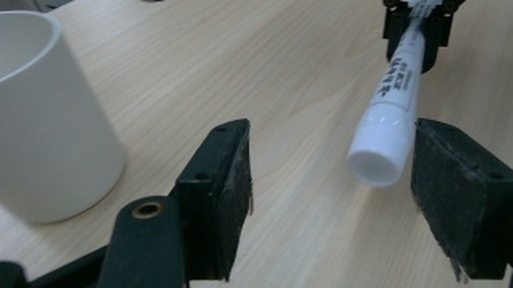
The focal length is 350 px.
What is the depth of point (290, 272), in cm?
17.8
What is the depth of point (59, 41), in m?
0.165
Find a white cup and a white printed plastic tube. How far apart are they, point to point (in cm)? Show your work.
White cup: pixel (42, 154), depth ≈ 16.8 cm
White printed plastic tube: pixel (384, 136), depth ≈ 15.6 cm
Gap across the image ≈ 16.2 cm
Depth gap = 16.8 − 15.6 = 1.2 cm
Total distance = √(gap across the image² + depth gap²) = √(16.2² + 1.2²) = 16.2 cm
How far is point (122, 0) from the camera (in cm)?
41.3
